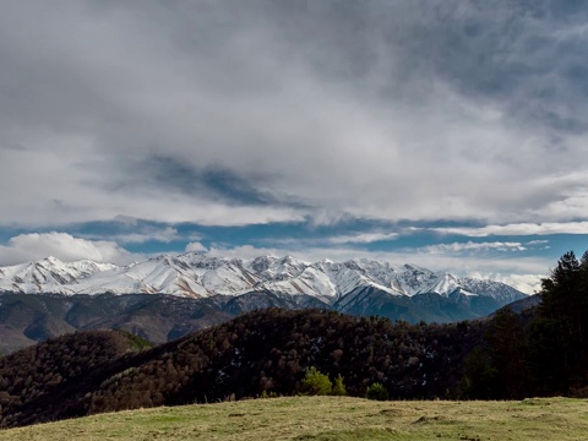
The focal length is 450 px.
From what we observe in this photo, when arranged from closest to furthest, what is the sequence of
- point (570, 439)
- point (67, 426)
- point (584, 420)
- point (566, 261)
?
point (570, 439)
point (584, 420)
point (67, 426)
point (566, 261)

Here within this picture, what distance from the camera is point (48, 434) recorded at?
1036 inches

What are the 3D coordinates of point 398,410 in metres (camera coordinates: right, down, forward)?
(5.77, 10.44, 24.13)

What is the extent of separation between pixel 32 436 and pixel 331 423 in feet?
56.4

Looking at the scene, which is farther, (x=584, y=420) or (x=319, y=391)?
(x=319, y=391)

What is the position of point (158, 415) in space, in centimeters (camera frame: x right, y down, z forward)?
(-884, 1287, 3001)

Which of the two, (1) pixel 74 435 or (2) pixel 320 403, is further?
(2) pixel 320 403

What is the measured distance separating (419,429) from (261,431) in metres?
7.47

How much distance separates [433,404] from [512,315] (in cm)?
3562

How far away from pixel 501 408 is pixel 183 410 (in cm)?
2123

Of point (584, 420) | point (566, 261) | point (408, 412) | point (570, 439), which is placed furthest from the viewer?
point (566, 261)

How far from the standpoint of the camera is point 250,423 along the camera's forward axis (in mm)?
23883

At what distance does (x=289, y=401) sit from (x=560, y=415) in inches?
877

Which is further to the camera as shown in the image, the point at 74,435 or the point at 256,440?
the point at 74,435

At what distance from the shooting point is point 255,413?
28.4 metres

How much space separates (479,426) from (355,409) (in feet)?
40.2

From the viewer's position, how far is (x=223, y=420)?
2608cm

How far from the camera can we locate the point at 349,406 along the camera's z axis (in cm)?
2949

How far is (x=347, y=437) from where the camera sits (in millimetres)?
14696

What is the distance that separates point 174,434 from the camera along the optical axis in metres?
22.5

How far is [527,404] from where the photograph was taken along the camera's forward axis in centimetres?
2453

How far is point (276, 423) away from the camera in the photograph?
23.0m

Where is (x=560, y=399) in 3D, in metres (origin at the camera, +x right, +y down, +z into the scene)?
(15.92, 10.72, 25.66)
